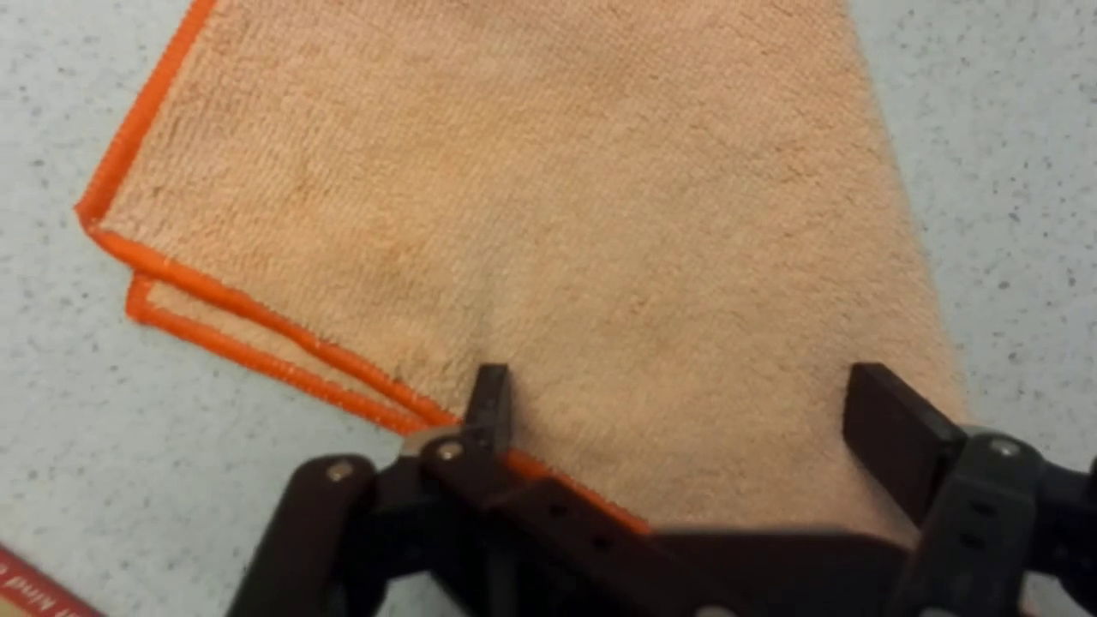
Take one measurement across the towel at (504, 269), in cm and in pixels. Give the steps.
Actual size ≈ 20.1 cm
Endpoints: (134, 269), (926, 269)
Size in the image = 926 - 134 = 792 px
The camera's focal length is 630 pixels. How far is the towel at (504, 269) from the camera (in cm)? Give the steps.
Depth = focal length × actual size / size in the image = 630 × 20.1 / 792 = 16.0 cm
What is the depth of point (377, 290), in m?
0.16
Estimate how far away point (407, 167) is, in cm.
15.8
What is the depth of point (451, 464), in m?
0.11
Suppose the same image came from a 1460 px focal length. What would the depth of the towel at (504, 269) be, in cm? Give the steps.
Depth = focal length × actual size / size in the image = 1460 × 20.1 / 792 = 37.1 cm
